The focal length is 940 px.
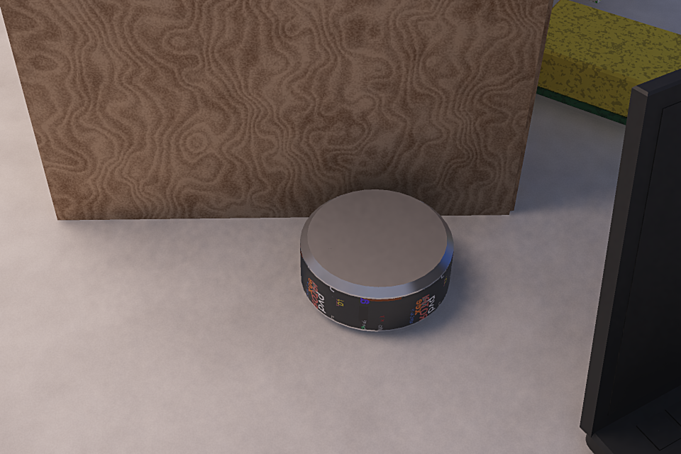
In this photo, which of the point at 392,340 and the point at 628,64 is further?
the point at 628,64

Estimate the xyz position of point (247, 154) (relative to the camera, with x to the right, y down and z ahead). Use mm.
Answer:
(-53, -42, 545)

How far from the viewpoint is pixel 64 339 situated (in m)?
0.508

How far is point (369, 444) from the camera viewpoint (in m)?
0.463

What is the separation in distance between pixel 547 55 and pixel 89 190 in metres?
0.322

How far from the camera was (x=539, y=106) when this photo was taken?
26.20 inches

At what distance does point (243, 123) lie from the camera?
529 mm

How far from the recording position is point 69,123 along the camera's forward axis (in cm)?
52.5

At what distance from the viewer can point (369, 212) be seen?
532mm

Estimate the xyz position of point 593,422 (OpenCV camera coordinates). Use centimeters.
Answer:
(12.0, 9.3, 44.9)

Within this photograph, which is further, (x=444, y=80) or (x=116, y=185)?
(x=116, y=185)

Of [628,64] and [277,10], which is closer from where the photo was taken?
[277,10]

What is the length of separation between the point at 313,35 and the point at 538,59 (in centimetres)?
12.3

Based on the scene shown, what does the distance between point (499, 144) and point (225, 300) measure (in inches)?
7.12

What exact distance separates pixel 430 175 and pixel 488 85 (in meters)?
0.070

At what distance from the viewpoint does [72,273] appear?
0.544 m

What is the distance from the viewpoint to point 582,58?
0.644m
